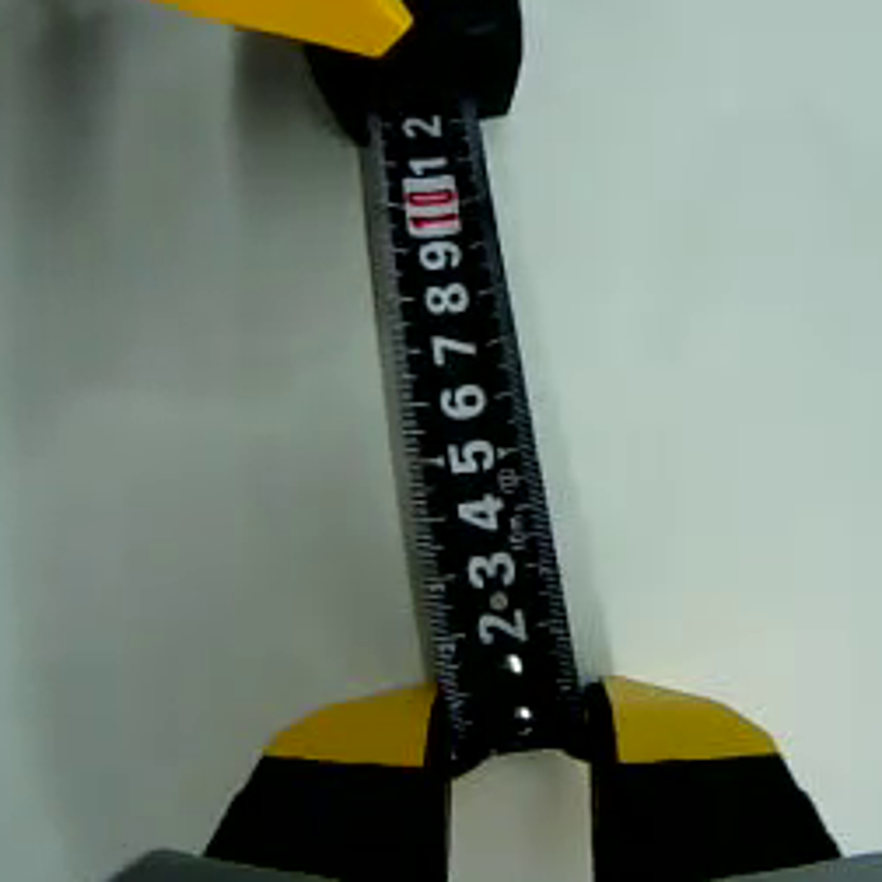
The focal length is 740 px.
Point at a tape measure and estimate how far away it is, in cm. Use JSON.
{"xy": [470, 488], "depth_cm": 12.2}
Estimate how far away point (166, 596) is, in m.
0.132
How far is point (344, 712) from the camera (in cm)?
9.3
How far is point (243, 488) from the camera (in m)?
0.138
